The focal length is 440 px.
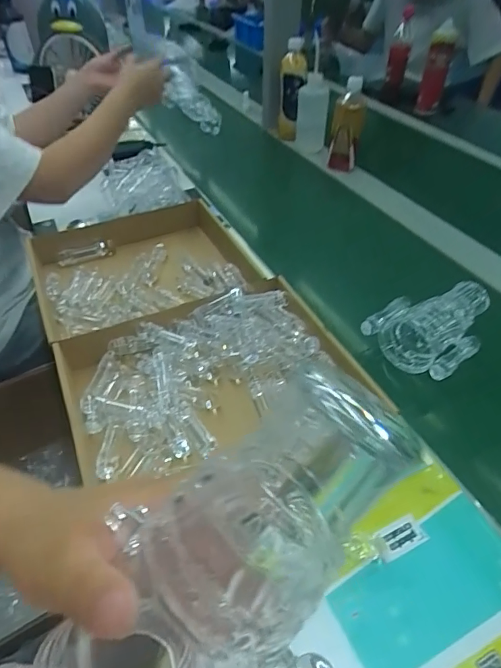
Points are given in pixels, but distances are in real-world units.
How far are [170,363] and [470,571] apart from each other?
0.385 m

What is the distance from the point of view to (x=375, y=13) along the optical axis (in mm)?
1801

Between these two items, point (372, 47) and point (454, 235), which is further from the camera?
point (372, 47)

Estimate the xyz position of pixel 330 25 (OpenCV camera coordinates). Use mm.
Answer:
(308, -1183, 1722)

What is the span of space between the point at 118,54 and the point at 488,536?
103.9 cm

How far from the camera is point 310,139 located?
111.9cm

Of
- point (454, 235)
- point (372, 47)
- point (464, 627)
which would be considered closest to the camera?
point (464, 627)

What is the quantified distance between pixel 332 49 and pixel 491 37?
0.570m

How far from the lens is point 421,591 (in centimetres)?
38.8

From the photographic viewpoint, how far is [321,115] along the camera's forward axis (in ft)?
3.497

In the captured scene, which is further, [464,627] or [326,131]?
[326,131]

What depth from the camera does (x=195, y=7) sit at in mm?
2390

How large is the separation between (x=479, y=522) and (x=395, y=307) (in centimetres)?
29.0

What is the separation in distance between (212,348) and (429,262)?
49.9 cm

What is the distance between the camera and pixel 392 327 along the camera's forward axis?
1.941ft

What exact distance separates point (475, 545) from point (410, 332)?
0.883 feet

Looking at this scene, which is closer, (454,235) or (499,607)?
(499,607)

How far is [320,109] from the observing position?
105.8 cm

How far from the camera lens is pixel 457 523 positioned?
0.430 metres

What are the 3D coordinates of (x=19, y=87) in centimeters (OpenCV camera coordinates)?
(-74.4, -79.3, 144.5)

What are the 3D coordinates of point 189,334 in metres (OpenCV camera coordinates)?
(-0.079, 0.000, 0.573)

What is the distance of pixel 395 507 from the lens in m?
0.435

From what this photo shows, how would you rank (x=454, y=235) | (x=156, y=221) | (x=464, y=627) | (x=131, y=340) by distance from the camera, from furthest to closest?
1. (x=454, y=235)
2. (x=156, y=221)
3. (x=131, y=340)
4. (x=464, y=627)
